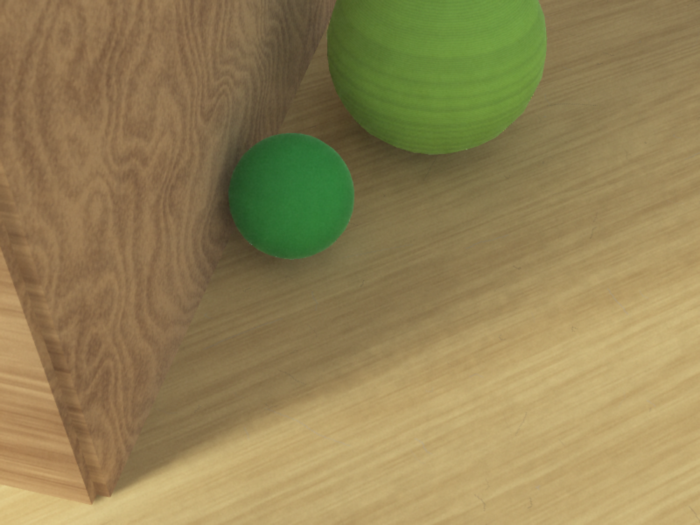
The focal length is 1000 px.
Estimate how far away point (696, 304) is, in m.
0.335
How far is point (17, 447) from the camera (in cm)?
26.8
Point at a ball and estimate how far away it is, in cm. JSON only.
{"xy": [291, 196], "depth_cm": 31.8}
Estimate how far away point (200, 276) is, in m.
0.330
